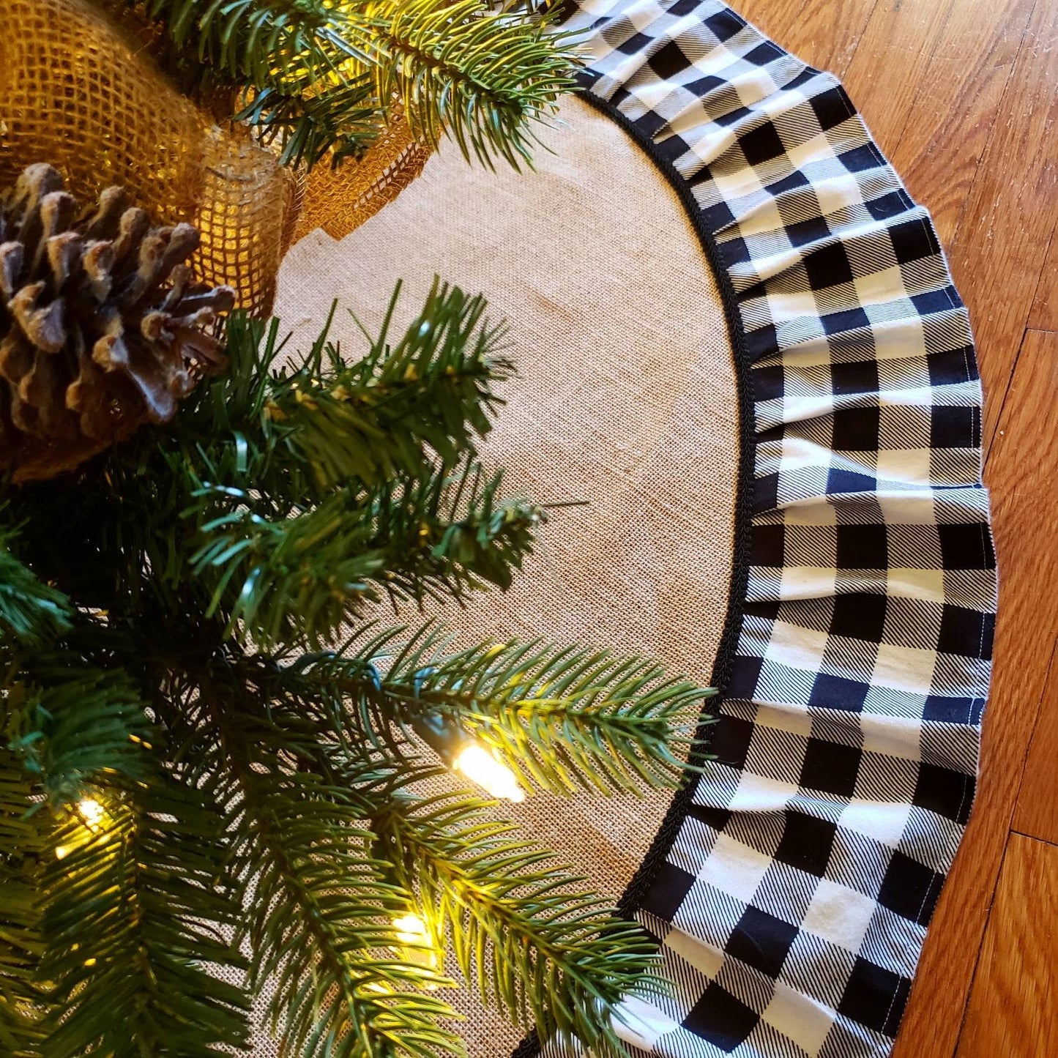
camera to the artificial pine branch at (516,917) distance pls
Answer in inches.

Estimated at 16.0 in.

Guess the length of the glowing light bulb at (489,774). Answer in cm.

It's about 2.5 cm long.

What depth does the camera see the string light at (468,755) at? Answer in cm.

It's 40.6 cm away.

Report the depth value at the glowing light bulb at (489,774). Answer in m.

0.404 m.

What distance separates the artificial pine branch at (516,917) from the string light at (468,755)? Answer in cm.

Approximately 5.3 cm.

